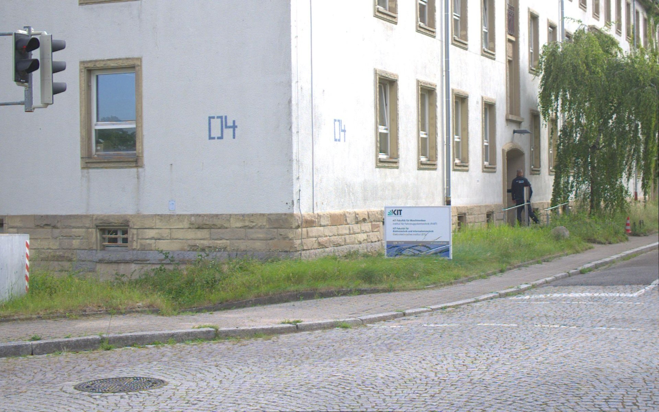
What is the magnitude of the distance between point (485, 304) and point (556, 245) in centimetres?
1119

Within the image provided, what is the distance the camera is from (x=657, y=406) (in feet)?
27.6

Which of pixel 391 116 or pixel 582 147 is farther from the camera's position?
pixel 582 147

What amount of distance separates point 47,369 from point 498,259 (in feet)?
44.7

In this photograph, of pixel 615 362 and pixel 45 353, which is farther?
pixel 45 353

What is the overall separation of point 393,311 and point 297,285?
12.5 feet

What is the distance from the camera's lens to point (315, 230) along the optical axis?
77.1 ft

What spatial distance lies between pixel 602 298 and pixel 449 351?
6245mm

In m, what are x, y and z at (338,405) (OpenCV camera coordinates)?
(0.08, 1.49, 8.67)

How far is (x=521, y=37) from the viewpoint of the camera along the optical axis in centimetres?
3858

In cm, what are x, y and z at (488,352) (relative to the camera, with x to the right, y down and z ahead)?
(157, 145, 1143)

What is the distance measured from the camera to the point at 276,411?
332 inches

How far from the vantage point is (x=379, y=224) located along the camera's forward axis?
26657 mm

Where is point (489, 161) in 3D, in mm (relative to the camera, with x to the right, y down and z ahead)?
(4806, -1177, 34840)

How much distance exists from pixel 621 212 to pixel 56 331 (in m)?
30.2

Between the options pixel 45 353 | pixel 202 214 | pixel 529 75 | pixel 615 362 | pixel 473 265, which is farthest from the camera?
pixel 529 75

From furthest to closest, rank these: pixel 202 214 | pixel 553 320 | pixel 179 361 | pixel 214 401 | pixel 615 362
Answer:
pixel 202 214 > pixel 553 320 > pixel 179 361 > pixel 615 362 > pixel 214 401

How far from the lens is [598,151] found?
3982 cm

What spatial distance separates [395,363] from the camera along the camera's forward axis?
10822 millimetres

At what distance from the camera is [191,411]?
334 inches

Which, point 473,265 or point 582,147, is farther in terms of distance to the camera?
point 582,147

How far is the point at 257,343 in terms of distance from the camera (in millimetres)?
13183

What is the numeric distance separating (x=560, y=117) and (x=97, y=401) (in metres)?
34.3
